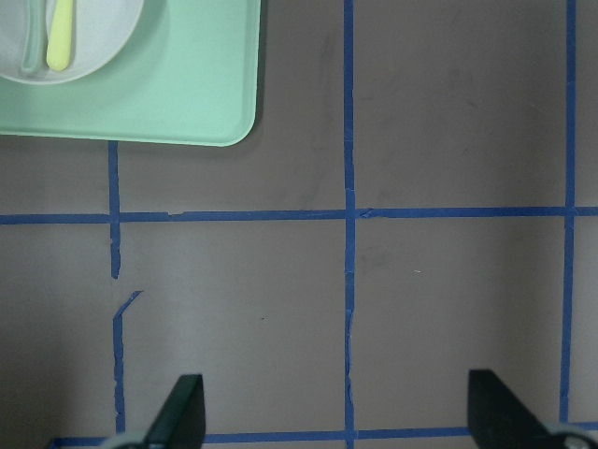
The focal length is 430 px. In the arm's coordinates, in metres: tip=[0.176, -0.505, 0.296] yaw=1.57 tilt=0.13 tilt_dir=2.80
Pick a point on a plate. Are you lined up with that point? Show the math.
Plate: at (105, 22)
Where the gripper would land: (303, 285)
Error right in the picture ~ -0.196 m
Error up in the picture ~ 0.274 m
Picture right, in the arm's axes = (cos(yaw), sin(yaw)) = (cos(1.57), sin(1.57)) = (0.001, 1.000)
Picture up, in the arm's axes = (-sin(yaw), cos(yaw)) = (-1.000, 0.001)
Move = error right * picture right + error up * picture up = -0.196 * (0.001, 1.000) + 0.274 * (-1.000, 0.001) = (-0.274, -0.196) m
Target = tip + move = (0.176, -0.505) + (-0.274, -0.196) = (-0.098, -0.701) m
Distance to move = sqrt((-0.274)**2 + (-0.196)**2) = 0.337 m
Lined up (within 0.02 m)? 0.337 >= 0.02, so no
